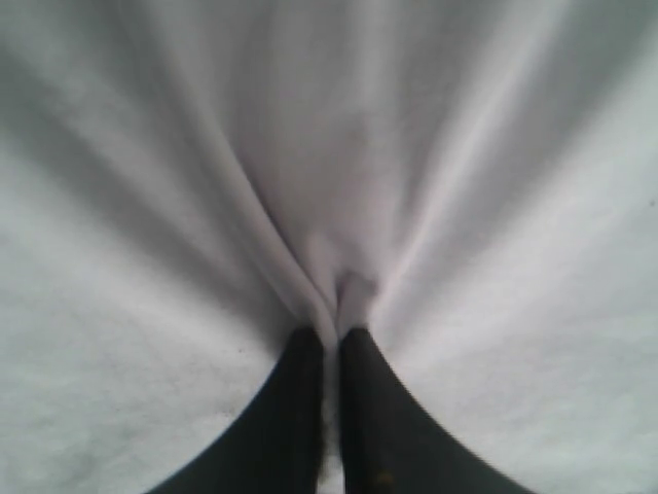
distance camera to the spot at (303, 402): 8.5 cm
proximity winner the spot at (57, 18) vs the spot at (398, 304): the spot at (57, 18)
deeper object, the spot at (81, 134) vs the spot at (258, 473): the spot at (81, 134)
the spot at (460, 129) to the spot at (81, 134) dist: 7.4 cm
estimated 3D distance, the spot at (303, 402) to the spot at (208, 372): 4.2 cm
